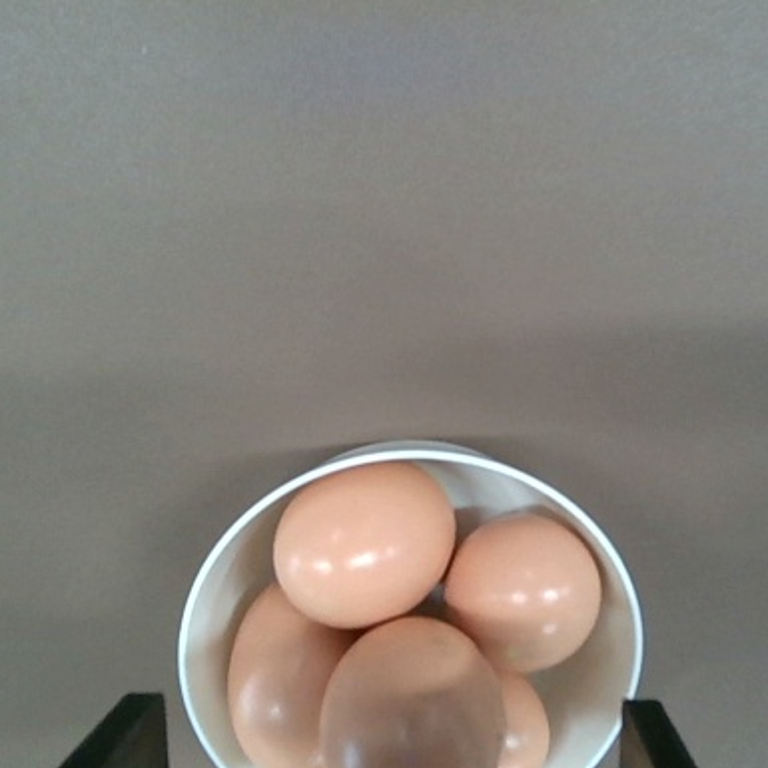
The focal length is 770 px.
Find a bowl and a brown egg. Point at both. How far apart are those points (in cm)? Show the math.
Bowl: at (581, 691), depth ≈ 21.2 cm
Brown egg: at (364, 539), depth ≈ 18.3 cm
Offset in the image plane ≈ 7.3 cm
Depth offset = 21.2 - 18.3 = 2.9 cm
Straight-line distance = √(offset in the image plane² + depth offset²) = √(7.3² + 2.9²) = 7.9 cm
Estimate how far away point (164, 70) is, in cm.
19.5
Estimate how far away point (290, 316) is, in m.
0.215
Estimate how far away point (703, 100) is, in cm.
20.6
